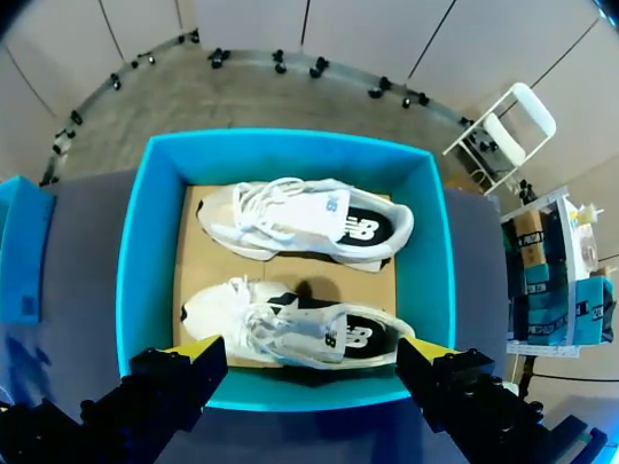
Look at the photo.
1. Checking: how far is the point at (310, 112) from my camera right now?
Estimated at 1.431 metres.
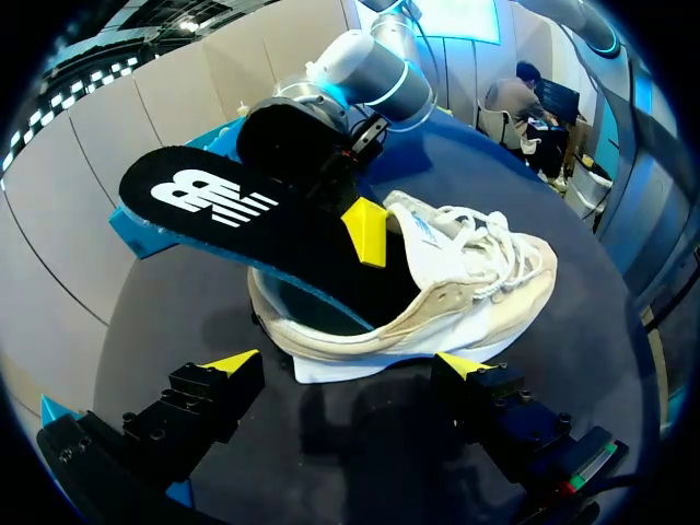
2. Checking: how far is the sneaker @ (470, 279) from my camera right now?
Estimated at 0.120 metres.
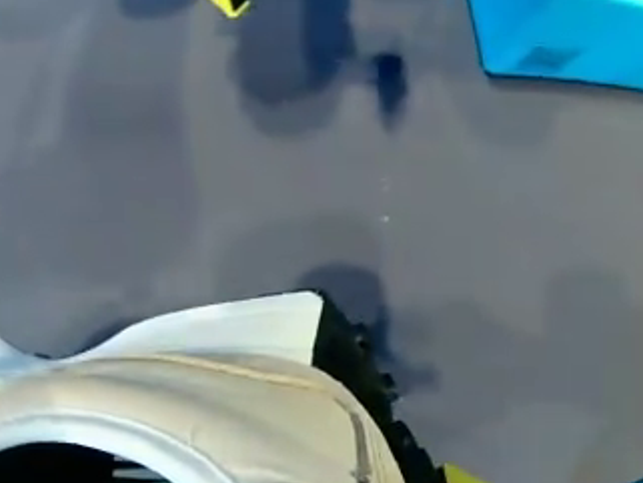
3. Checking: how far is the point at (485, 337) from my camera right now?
Estimated at 0.303 metres.
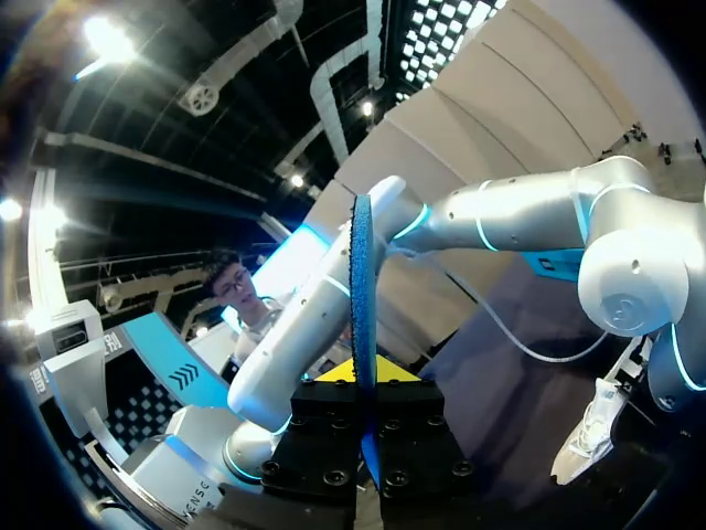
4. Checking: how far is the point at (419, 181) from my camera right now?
Estimated at 1.755 metres.
